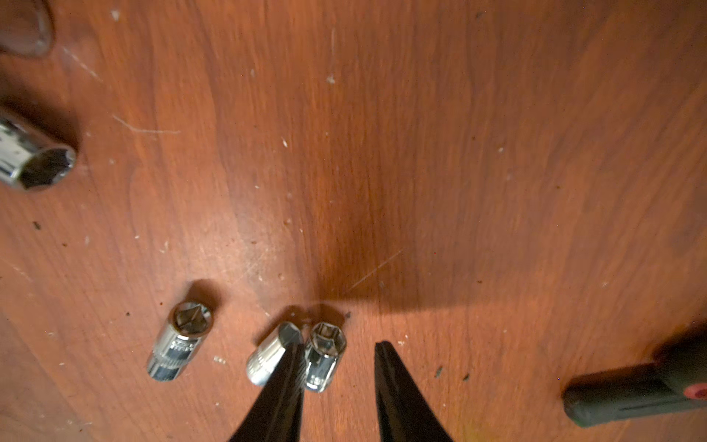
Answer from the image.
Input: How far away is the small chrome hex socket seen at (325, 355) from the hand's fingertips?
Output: 0.8 cm.
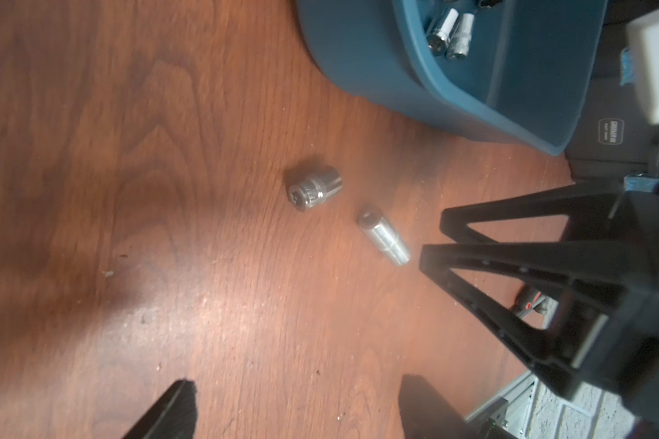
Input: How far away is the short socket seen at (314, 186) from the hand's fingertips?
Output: 8.3 cm.
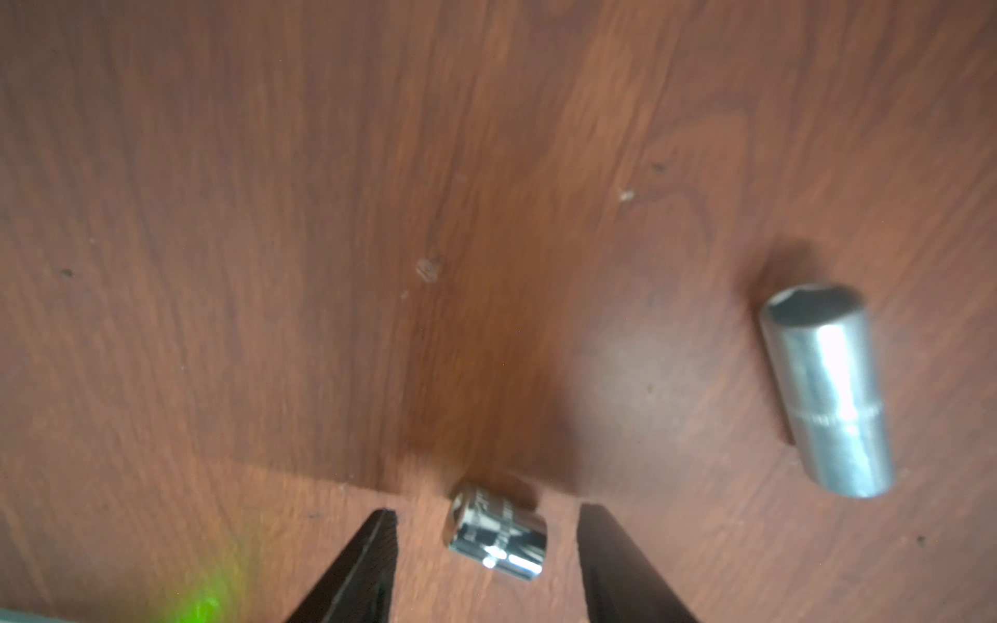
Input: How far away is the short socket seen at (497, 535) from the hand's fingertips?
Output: 0.5 cm.
